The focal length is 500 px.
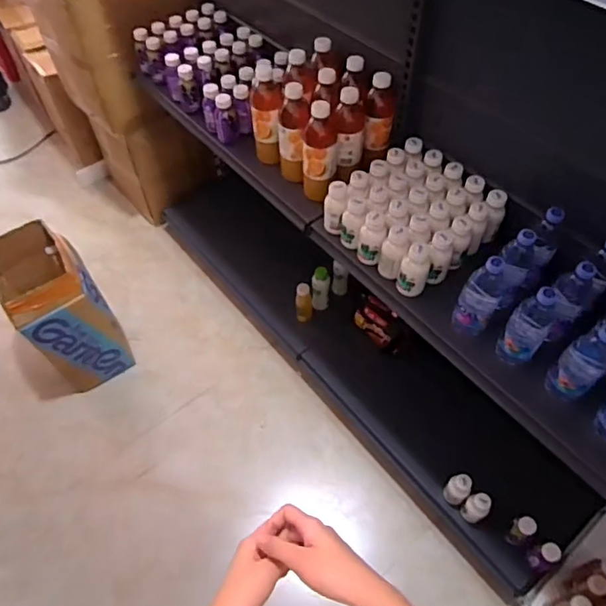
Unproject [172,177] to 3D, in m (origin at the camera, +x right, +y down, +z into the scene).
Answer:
(-0.567, -0.546, 2.185)

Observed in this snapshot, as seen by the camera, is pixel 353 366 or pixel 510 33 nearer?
pixel 510 33

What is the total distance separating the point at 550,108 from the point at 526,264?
13.71 inches

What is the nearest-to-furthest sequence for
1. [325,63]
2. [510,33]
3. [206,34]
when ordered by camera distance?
[510,33]
[325,63]
[206,34]

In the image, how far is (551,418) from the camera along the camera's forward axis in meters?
0.98

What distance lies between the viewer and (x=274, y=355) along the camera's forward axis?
1.82 meters

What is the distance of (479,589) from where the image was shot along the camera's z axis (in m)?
1.44

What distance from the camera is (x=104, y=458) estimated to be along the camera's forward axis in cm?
162.3

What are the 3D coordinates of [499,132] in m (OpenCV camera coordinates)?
(0.447, -0.386, 1.142)

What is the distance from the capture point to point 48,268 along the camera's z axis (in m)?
1.66

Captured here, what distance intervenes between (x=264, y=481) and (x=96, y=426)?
0.59 metres

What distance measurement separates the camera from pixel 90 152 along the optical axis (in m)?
2.33

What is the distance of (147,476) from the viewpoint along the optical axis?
5.282 ft

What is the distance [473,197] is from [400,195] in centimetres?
16.0

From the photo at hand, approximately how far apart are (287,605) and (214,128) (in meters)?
1.33

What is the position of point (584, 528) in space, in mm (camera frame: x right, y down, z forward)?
(813, 651, 1452)

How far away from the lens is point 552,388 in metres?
0.97

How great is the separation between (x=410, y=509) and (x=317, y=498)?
29.5cm

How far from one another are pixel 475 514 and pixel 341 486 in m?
0.43

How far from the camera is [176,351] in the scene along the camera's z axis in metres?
1.88

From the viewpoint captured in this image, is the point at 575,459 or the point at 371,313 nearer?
the point at 575,459

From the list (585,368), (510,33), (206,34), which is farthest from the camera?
(206,34)

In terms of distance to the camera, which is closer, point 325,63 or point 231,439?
point 325,63
